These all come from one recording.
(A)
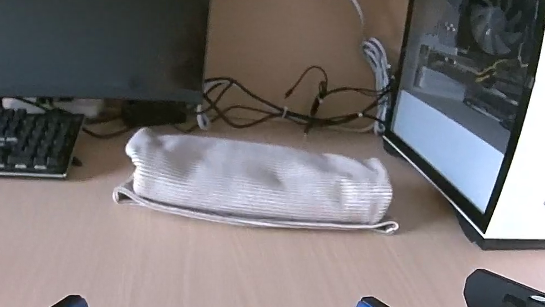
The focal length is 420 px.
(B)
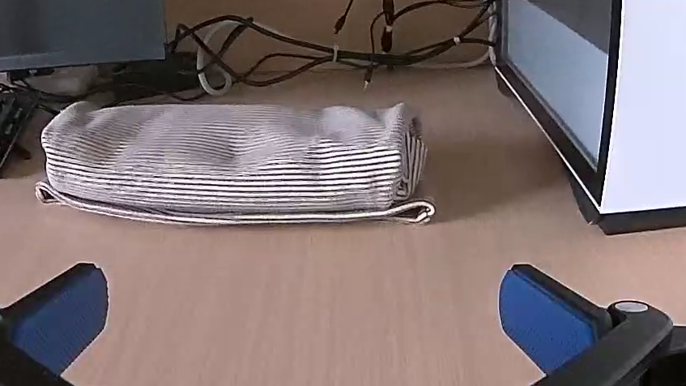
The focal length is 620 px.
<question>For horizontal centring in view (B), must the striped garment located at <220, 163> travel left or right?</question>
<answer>right</answer>
